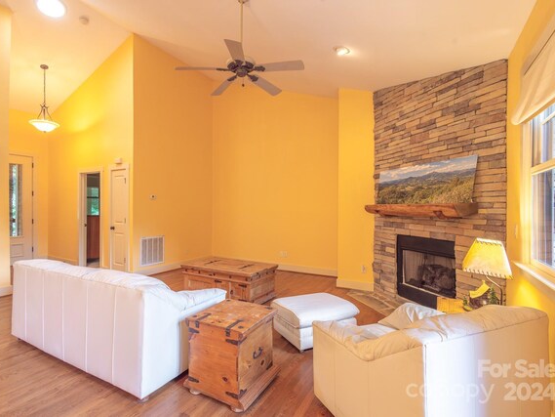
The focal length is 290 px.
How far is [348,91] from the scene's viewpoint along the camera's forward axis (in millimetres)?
4722

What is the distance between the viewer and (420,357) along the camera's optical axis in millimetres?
1195

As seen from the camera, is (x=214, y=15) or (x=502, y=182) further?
(x=214, y=15)

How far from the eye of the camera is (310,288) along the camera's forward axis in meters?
4.77

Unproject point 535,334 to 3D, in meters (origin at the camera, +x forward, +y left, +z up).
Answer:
(1.49, -1.26, -0.62)

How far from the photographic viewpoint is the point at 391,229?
421cm

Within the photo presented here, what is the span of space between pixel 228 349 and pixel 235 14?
3.51m

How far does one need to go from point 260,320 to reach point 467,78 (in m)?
3.28

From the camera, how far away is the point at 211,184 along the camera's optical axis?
679 cm

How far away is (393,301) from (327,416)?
8.31 feet

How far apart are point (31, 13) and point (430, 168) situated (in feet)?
20.0

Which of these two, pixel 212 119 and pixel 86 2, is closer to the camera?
pixel 86 2

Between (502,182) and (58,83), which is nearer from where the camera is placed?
(502,182)

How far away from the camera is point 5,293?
4.13 meters

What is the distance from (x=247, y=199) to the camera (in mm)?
6439

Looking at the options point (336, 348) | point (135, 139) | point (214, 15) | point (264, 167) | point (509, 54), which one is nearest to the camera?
point (336, 348)

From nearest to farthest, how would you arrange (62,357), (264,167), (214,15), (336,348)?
(336,348) < (62,357) < (214,15) < (264,167)

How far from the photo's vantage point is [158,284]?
2055mm

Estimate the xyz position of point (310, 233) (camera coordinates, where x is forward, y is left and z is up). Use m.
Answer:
(5.80, -0.64, -0.50)

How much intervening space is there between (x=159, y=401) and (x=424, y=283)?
336 centimetres

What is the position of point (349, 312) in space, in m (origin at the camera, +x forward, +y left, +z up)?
(2.89, -0.70, -1.02)

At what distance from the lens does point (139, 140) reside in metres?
5.12

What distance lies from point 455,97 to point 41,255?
833 centimetres
